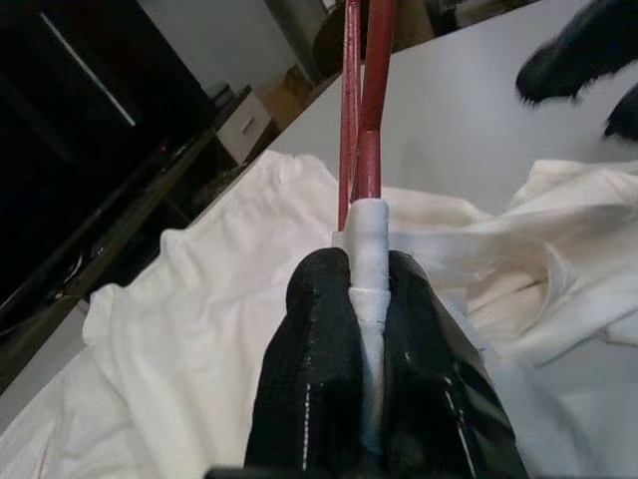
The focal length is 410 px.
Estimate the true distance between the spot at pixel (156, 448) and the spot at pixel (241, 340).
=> 0.097 m
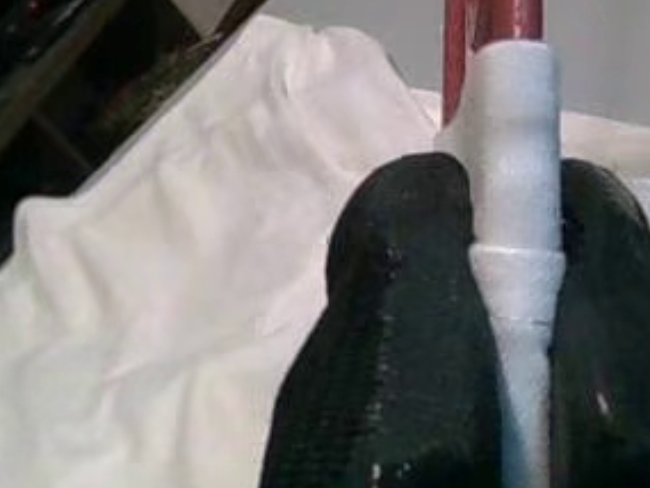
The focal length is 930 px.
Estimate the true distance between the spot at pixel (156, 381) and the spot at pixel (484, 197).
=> 0.332 m
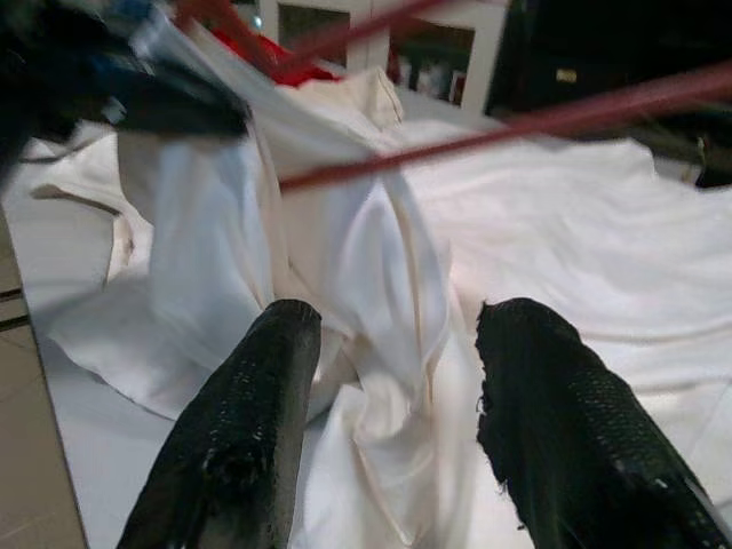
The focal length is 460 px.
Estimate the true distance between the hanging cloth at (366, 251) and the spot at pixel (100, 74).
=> 0.120 m
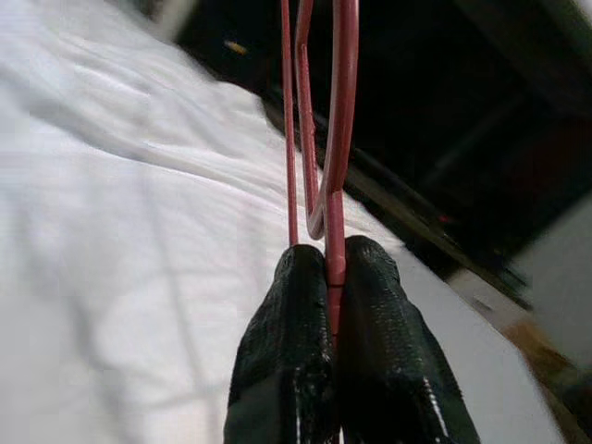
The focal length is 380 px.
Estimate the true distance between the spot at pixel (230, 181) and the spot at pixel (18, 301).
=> 0.245 m
